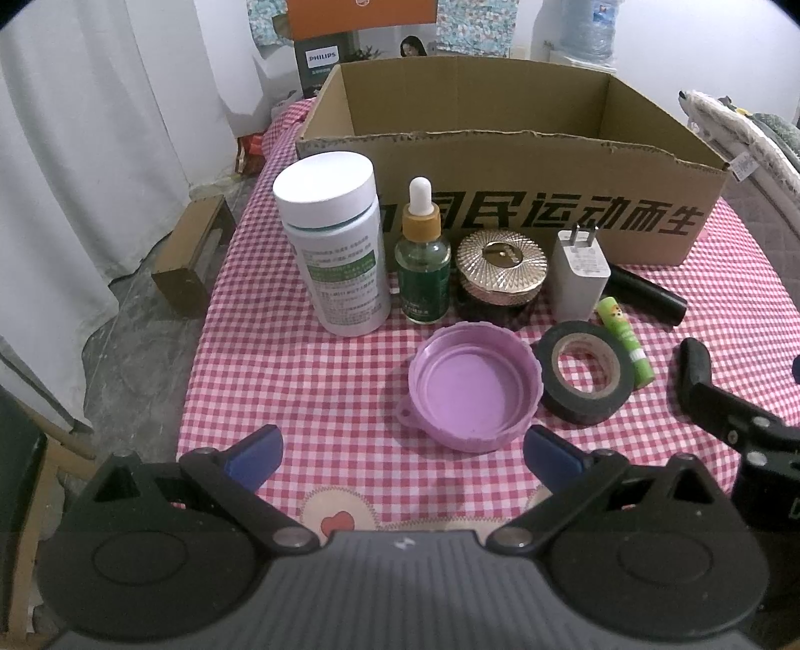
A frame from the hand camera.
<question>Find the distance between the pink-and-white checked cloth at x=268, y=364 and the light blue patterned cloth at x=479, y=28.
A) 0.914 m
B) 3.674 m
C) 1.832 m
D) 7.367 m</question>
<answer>C</answer>
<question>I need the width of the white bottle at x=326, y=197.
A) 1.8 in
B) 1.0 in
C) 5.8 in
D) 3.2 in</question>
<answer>A</answer>
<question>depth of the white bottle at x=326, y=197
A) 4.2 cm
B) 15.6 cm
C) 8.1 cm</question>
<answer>B</answer>
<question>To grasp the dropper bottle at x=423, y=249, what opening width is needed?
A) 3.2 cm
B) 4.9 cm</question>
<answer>A</answer>
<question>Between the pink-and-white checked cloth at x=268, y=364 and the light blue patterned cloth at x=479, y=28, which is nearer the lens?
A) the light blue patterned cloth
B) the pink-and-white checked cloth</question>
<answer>B</answer>
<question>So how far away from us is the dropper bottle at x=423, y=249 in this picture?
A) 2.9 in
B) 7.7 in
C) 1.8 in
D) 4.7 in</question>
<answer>B</answer>
